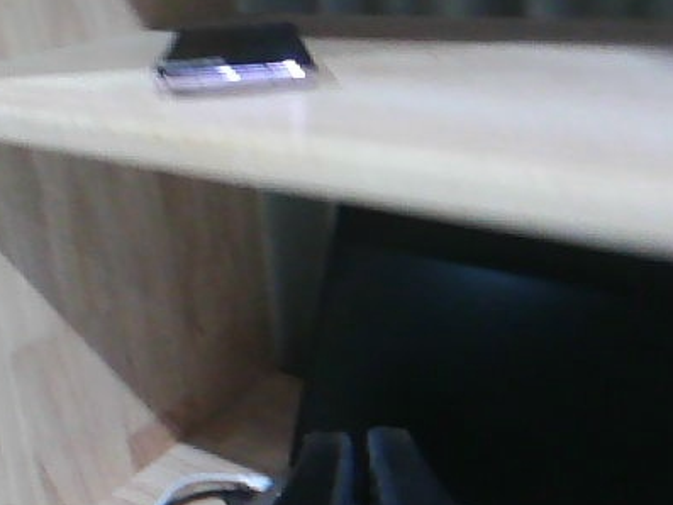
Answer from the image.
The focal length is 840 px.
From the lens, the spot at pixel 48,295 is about fifty-six centimetres away.
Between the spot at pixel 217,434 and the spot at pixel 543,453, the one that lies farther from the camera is the spot at pixel 217,434.
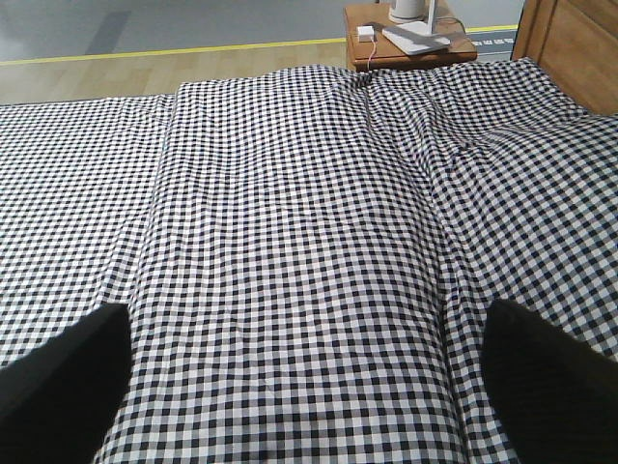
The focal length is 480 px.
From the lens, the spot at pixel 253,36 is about two hundred ninety-four centimetres away.
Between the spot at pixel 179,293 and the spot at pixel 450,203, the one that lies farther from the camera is the spot at pixel 450,203.
